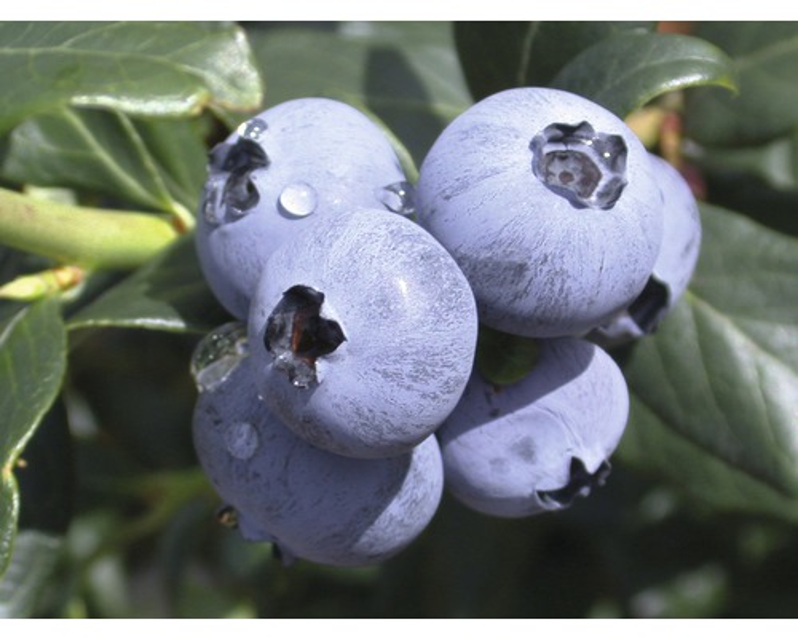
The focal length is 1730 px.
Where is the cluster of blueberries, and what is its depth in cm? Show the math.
Position in the image: (417, 313)
Endpoints: (201, 461), (661, 160)
Apparent size = √((661 - 201)² + (461 - 160)²) = 550 px
Real size ≈ 3.5 cm
Depth = focal length × real size / apparent size = 1730 × 3.5 / 550 = 11.0 cm
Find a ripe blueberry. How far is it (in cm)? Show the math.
Position in the image: (545, 209)
Endpoints: (474, 107), (612, 315)
Apparent size = √((612 - 474)² + (315 - 107)²) = 250 px
Real size ≈ 1.6 cm
Depth = focal length × real size / apparent size = 1730 × 1.6 / 250 = 11.1 cm
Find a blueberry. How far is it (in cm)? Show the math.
Position in the image: (308, 482)
Endpoints: (193, 431), (420, 530)
Apparent size = √((420 - 193)² + (530 - 431)²) = 248 px
Real size ≈ 1.6 cm
Depth = focal length × real size / apparent size = 1730 × 1.6 / 248 = 11.2 cm
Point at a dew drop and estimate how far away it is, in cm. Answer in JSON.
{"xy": [219, 356], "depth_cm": 11.7}
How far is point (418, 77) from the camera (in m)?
0.171
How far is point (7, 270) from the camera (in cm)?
15.1
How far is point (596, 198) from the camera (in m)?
0.107
